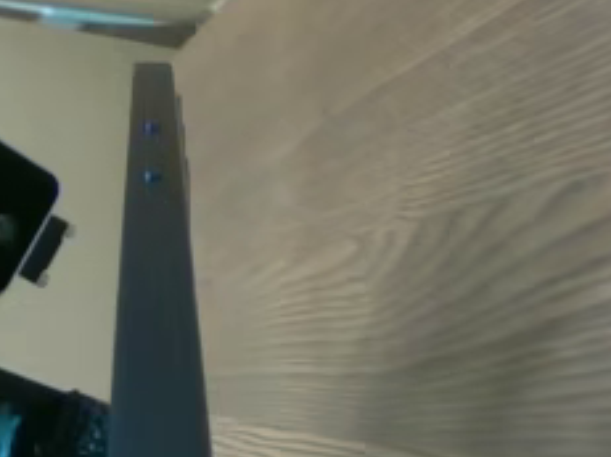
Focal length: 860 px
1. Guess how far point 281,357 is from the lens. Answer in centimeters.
Looks like 60.9 centimeters.
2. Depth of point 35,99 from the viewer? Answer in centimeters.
95.6 centimeters.
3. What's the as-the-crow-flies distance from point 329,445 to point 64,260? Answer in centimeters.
Around 49.0 centimeters, point to point.
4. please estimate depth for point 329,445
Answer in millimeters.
Looks like 541 millimeters.
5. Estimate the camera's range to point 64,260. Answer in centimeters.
That's 92.9 centimeters.
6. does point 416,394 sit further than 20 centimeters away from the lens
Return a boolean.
True
